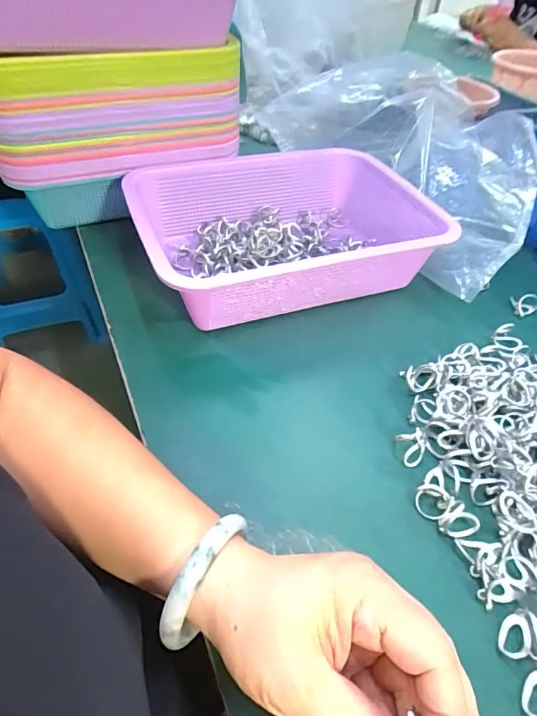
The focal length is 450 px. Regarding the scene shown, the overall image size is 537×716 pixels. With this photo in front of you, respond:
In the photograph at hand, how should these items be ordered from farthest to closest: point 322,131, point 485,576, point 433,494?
point 322,131 > point 433,494 > point 485,576

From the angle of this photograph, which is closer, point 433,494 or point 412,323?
point 433,494

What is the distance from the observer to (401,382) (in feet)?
1.330

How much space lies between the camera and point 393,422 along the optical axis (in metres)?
0.377

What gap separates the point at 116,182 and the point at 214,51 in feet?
0.545

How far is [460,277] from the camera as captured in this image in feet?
1.613

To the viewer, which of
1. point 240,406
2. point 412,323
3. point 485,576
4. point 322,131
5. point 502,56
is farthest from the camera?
point 502,56

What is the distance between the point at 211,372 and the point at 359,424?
136mm

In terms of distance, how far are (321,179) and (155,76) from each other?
0.216 metres

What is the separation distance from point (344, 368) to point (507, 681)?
0.802ft

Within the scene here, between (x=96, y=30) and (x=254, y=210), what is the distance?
0.844 ft

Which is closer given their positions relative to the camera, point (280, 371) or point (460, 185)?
point (280, 371)

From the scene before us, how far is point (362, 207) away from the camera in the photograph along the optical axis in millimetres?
564

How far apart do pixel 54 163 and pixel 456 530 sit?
488 mm

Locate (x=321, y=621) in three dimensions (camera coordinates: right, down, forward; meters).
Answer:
(0.021, 0.106, 0.182)

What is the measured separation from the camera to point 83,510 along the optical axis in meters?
0.239

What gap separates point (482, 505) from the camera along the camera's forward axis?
32.8cm

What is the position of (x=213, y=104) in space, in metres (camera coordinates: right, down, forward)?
(-0.059, -0.275, 0.489)

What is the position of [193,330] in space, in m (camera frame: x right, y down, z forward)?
(-0.072, -0.026, 0.436)

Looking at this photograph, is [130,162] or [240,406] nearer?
[240,406]

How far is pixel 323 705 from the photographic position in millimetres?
173

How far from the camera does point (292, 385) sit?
39.4 cm

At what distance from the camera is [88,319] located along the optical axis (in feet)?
4.602
